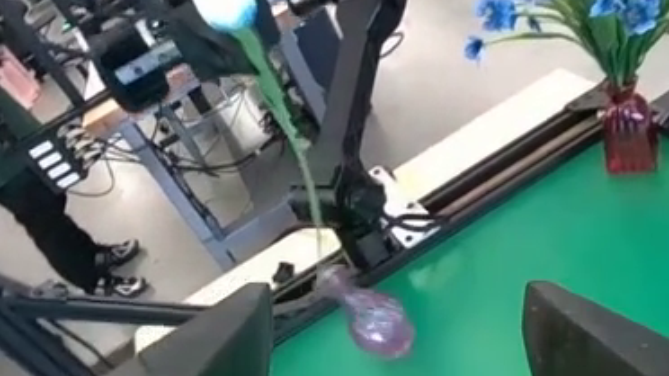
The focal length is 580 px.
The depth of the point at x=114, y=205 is 3.23 m.
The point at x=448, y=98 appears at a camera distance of 2.62 m.
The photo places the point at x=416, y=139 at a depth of 2.47 m.
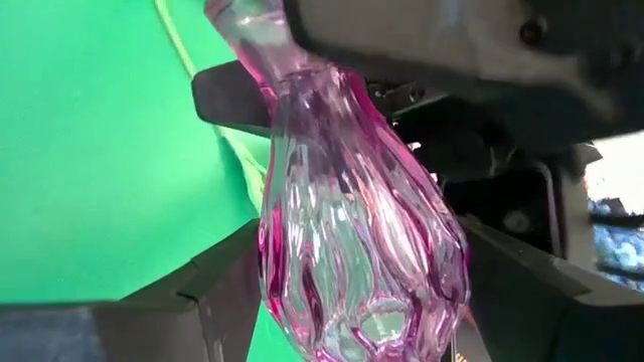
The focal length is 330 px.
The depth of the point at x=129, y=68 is 0.27 m.
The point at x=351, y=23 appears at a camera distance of 0.06 m.
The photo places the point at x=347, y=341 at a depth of 0.08 m.
